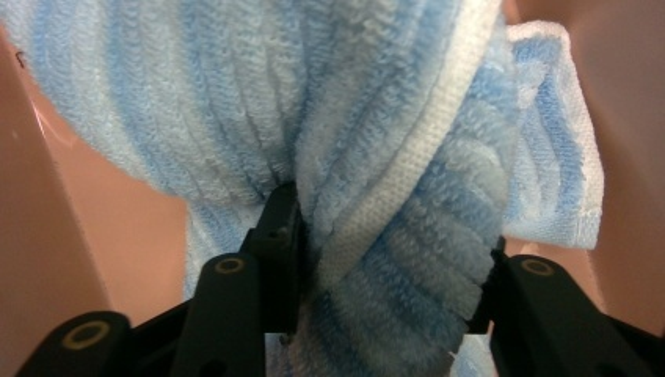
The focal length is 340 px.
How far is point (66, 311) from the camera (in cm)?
11.5
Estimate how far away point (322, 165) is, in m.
0.080
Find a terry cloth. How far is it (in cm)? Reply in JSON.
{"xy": [234, 98], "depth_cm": 8.1}
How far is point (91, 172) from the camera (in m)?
0.124
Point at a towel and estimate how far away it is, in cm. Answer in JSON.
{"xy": [555, 203], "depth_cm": 11.7}
